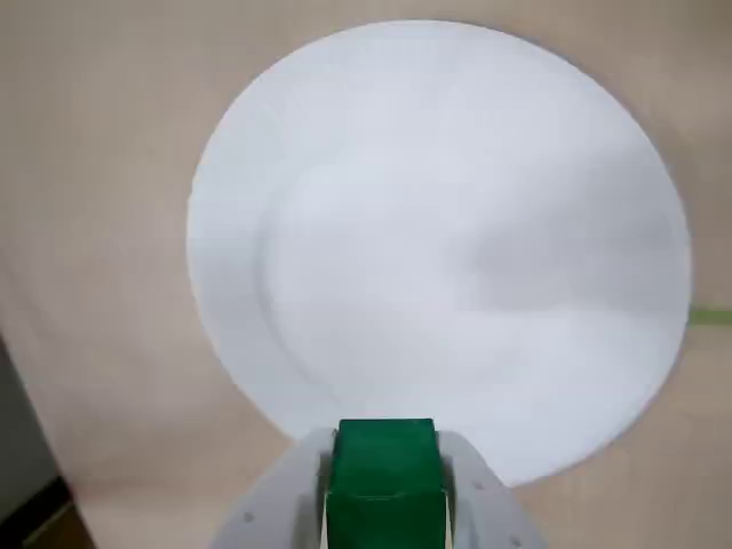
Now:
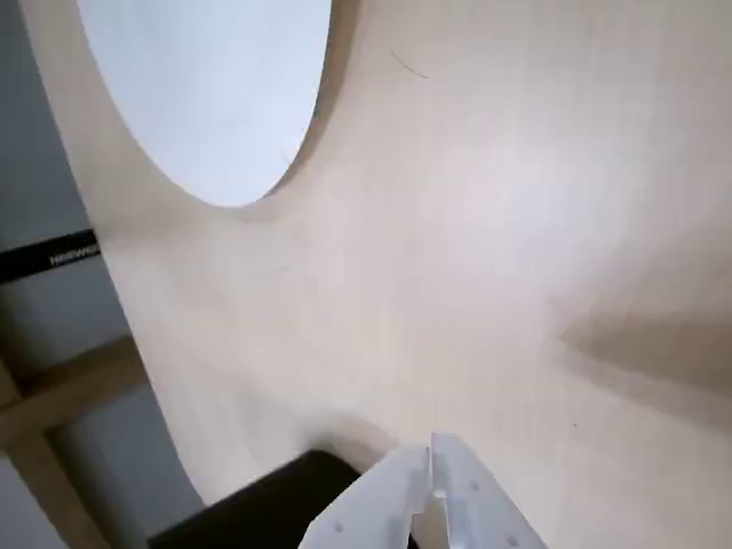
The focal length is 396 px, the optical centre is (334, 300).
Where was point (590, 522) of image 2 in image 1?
out of view
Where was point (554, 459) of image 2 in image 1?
out of view
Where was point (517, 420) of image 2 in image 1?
out of view
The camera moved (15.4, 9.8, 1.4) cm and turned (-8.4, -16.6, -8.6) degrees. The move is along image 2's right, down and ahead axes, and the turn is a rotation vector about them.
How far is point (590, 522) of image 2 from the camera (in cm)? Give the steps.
In image 1: out of view, so can't triangulate
Depth by eye ≈ 13.2 cm
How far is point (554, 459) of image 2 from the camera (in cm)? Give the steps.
In image 1: out of view, so can't triangulate
Depth by eye ≈ 13.1 cm
